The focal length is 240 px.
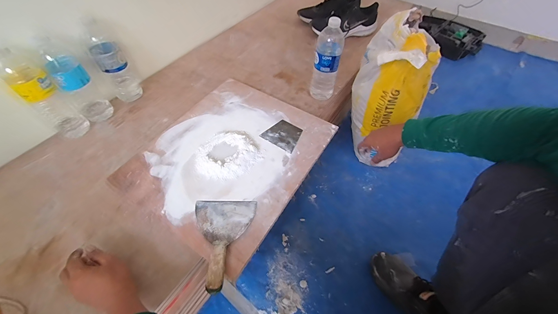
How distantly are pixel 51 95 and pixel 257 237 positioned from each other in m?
0.624

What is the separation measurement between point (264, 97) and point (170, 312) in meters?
0.621

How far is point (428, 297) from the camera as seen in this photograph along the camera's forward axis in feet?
1.888

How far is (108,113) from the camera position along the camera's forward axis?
0.754 metres

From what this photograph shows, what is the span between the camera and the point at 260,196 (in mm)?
578

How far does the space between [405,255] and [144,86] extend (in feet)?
3.344

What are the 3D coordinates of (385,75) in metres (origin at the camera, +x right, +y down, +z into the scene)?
(0.293, -0.224, 0.656)

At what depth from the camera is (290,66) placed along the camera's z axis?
2.954ft

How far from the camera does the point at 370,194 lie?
85.9 centimetres

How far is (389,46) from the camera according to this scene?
0.691 metres

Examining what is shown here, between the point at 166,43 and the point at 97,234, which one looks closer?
the point at 97,234

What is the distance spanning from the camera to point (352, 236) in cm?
77.3

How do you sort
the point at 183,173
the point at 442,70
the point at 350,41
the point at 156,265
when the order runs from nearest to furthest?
1. the point at 156,265
2. the point at 183,173
3. the point at 350,41
4. the point at 442,70

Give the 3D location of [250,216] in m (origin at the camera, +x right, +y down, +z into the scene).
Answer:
(-0.065, 0.137, 0.547)

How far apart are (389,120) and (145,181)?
721 mm

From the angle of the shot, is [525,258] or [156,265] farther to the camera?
[156,265]

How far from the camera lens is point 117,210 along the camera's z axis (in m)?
0.561

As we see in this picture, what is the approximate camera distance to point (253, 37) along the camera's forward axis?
102.9cm

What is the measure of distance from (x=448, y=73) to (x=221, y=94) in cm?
114.4

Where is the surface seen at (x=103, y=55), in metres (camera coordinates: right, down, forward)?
(-0.479, -0.278, 0.651)

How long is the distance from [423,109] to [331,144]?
550 millimetres

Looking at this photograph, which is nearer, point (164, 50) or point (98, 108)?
point (98, 108)

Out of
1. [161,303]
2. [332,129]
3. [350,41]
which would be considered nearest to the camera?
[161,303]
